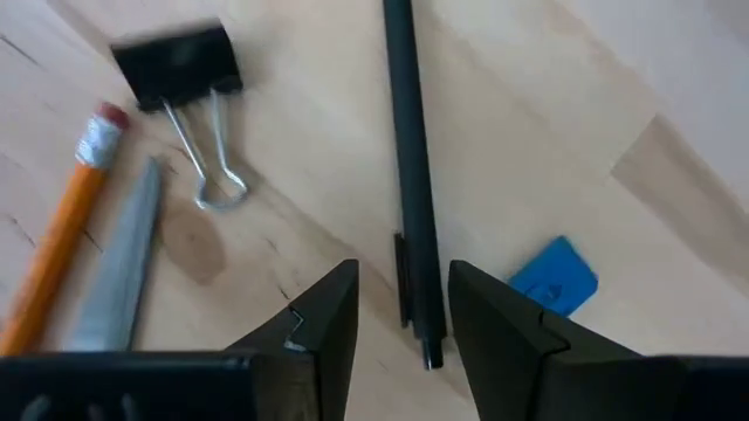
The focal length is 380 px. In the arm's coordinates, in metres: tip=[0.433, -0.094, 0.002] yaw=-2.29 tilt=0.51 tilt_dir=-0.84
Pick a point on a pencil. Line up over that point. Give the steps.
Pencil: pixel (59, 239)
Going straight down, the gripper lands at: (407, 279)
Gap right in the image ~ -0.102 m
Gap up in the image ~ 0.012 m
Image right, in the arm's axes = (cos(yaw), sin(yaw)) = (cos(-2.29), sin(-2.29)) = (-0.659, -0.752)
Image up, in the arm's axes = (-sin(yaw), cos(yaw)) = (0.752, -0.659)
Move = gap right * image right + gap up * image up = -0.102 * (-0.659, -0.752) + 0.012 * (0.752, -0.659) = (0.076, 0.069) m
Target = tip + move = (0.433, -0.094) + (0.076, 0.069) = (0.509, -0.025) m
Length of the move = sqrt(0.076**2 + 0.069**2) = 0.103 m
Lined up already (within 0.02 m)? 0.103 >= 0.02, so no
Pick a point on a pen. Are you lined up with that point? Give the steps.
Pen: pixel (407, 164)
Going straight down, the gripper lands at: (407, 279)
Gap right in the image ~ 0.000 m
Gap up in the image ~ 0.037 m
Image right, in the arm's axes = (cos(yaw), sin(yaw)) = (cos(-2.29), sin(-2.29)) = (-0.659, -0.752)
Image up, in the arm's axes = (-sin(yaw), cos(yaw)) = (0.752, -0.659)
Move = gap right * image right + gap up * image up = 0.000 * (-0.659, -0.752) + 0.037 * (0.752, -0.659) = (0.028, -0.024) m
Target = tip + move = (0.433, -0.094) + (0.028, -0.024) = (0.461, -0.118) m
Length of the move = sqrt(0.028**2 + (-0.024)**2) = 0.037 m
Lined up (within 0.02 m)? 0.037 >= 0.02, so no
